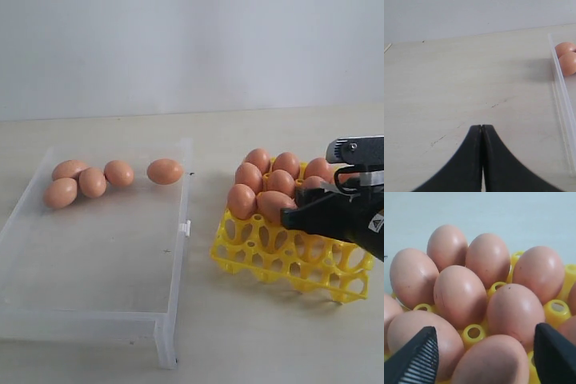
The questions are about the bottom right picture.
Q: In the image seen by the wrist camera, must the arm shift upward or downward to aim at the brown egg at [491, 374]?
A: down
Q: Give the horizontal offset in the image from the fingertips to the brown egg at [491, 374].
A: 0.1 inches to the right
